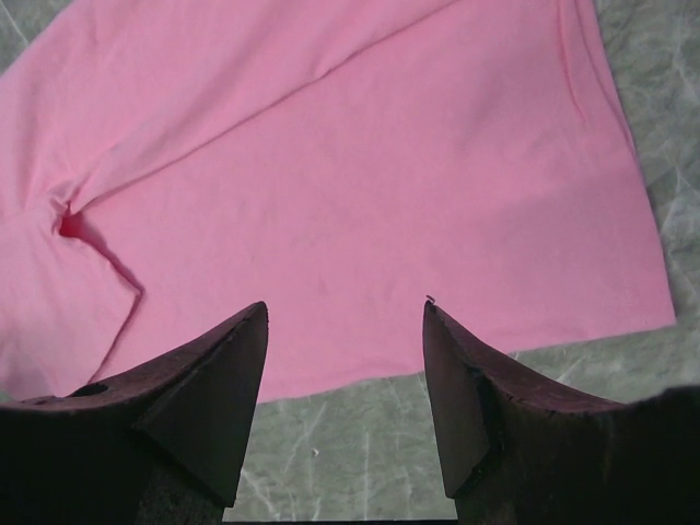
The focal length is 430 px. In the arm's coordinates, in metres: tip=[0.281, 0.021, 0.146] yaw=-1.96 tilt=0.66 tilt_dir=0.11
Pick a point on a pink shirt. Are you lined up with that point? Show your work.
Pink shirt: pixel (336, 161)
Spot straight below the gripper: (426, 227)
Gap right in the image ≈ -0.060 m
Gap up in the image ≈ 0.039 m
Image right, in the arm's axes = (cos(yaw), sin(yaw)) = (cos(-1.96), sin(-1.96)) = (-0.379, -0.925)
Image up, in the arm's axes = (-sin(yaw), cos(yaw)) = (0.925, -0.379)
Move = gap right × image right + gap up × image up = -0.060 × (-0.379, -0.925) + 0.039 × (0.925, -0.379) = (0.059, 0.041) m
Target = tip + move = (0.281, 0.021) + (0.059, 0.041) = (0.340, 0.062) m
Distance to move = √(0.059² + 0.041²) = 0.072 m
Lined up (within 0.02 m)? 0.072 ≥ 0.02, so no
